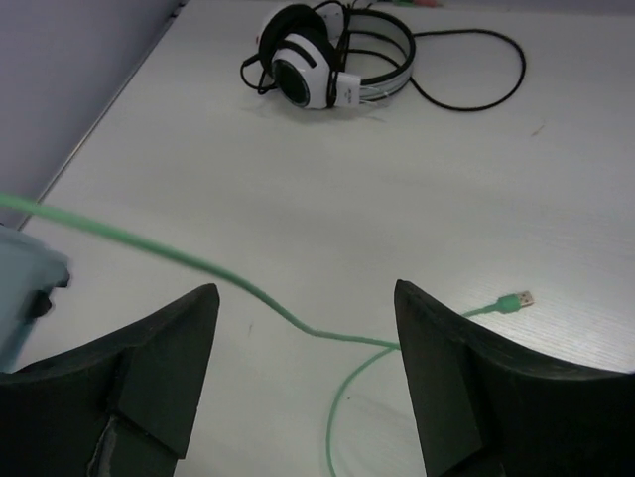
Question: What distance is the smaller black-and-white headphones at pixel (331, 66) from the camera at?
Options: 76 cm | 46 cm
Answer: 46 cm

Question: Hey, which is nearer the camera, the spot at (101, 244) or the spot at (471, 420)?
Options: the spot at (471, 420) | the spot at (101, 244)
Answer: the spot at (471, 420)

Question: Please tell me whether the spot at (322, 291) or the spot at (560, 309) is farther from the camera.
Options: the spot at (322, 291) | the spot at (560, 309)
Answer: the spot at (322, 291)

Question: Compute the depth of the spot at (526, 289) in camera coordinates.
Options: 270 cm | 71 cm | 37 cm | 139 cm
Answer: 37 cm

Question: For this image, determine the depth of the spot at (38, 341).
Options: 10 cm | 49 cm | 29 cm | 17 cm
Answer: 49 cm

